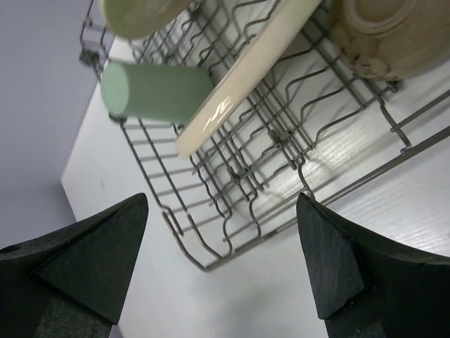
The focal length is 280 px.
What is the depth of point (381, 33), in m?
0.203
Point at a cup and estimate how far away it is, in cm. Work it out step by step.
Pixel: (166, 93)
Endpoints: (154, 119), (158, 64)
Apparent span = sqrt((158 - 154)**2 + (119 - 64)**2) = 55 px
Real span ~ 6.7 cm
Depth = focal length * real span / apparent span = 280 * 6.7 / 55 = 34.1 cm
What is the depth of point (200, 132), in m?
0.210
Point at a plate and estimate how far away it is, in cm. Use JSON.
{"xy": [291, 14], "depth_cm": 16.5}
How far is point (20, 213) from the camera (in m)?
0.816
